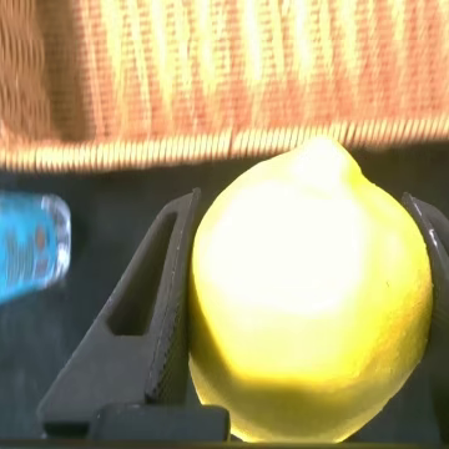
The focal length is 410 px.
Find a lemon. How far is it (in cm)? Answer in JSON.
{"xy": [312, 288], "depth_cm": 8.7}
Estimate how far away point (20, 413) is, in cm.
29.5
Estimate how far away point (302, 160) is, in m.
0.105
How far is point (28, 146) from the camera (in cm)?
22.3
